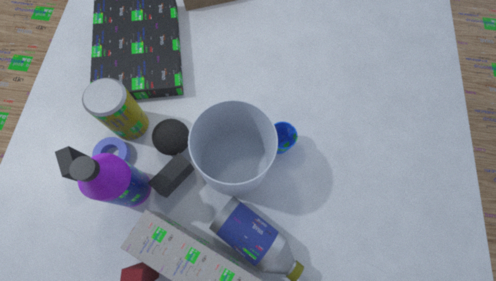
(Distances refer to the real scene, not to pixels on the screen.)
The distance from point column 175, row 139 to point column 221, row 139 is 96 millimeters.
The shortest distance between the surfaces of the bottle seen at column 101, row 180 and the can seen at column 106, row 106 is 58 millimeters.
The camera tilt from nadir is 18 deg.
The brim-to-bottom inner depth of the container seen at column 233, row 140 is 125 millimeters.
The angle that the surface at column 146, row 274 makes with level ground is 90 deg.
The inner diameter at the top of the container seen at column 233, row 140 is 125 millimeters.
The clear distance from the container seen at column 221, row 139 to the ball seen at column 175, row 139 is 21 millimeters.
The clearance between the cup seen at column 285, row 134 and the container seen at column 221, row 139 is 4 millimeters.
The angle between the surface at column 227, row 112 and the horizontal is 90 deg.
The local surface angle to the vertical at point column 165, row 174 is 90 deg.
